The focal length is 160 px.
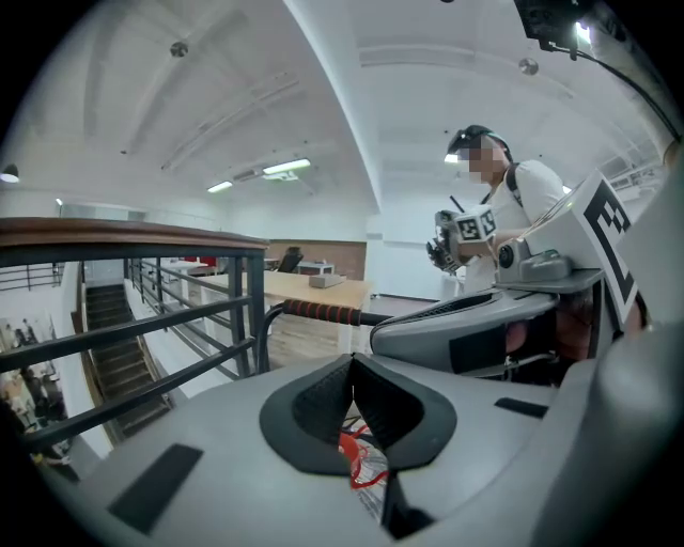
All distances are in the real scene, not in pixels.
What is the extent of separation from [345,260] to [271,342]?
299.8 centimetres

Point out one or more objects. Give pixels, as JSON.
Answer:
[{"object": "thin red handle", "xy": [358, 454]}, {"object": "snack bag", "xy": [370, 490]}]

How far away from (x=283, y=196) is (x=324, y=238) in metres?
2.003

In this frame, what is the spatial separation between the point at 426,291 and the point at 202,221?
705.6cm

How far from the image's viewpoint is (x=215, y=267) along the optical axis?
15.083 ft

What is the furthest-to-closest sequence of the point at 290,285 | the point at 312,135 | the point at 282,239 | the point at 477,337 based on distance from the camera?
the point at 282,239
the point at 312,135
the point at 290,285
the point at 477,337

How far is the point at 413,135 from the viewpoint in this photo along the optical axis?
90.38 inches

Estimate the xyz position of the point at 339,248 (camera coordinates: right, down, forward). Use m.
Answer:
(-0.225, -0.688, 4.282)

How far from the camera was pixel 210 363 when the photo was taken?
38.5 centimetres

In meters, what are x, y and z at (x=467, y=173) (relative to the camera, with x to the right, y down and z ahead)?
(2.716, -2.288, 2.837)

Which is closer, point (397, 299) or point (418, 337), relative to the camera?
point (418, 337)

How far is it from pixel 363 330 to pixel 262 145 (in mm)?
4163

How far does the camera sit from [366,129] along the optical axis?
1.643 meters

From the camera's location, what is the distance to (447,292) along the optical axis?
141.59 inches

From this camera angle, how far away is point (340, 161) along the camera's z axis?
333.1 cm

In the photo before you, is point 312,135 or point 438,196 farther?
point 438,196

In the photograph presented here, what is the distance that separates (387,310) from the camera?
9.841 feet

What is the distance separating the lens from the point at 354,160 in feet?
5.524
